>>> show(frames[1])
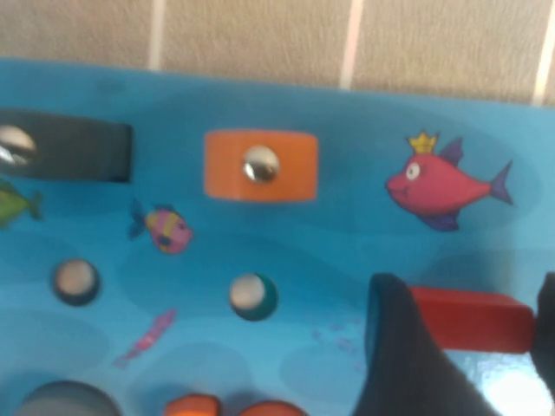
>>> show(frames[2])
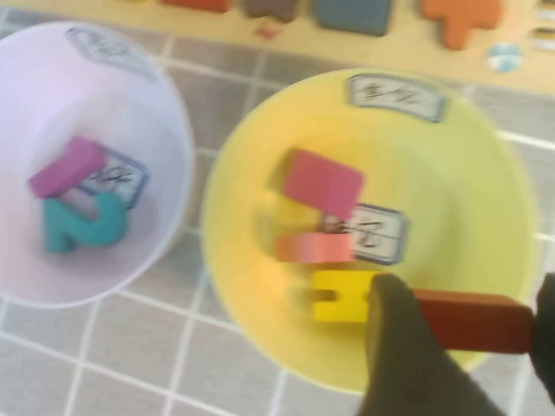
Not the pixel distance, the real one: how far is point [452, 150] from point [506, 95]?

It's about 0.04 m.

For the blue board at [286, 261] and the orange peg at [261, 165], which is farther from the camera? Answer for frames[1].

The blue board is the more distant one.

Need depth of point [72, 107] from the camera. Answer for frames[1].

Point [72, 107] sits about 0.13 m away.

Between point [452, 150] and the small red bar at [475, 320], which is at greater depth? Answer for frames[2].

Point [452, 150] sits farther back.

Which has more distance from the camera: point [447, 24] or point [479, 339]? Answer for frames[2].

The farther one is point [447, 24].

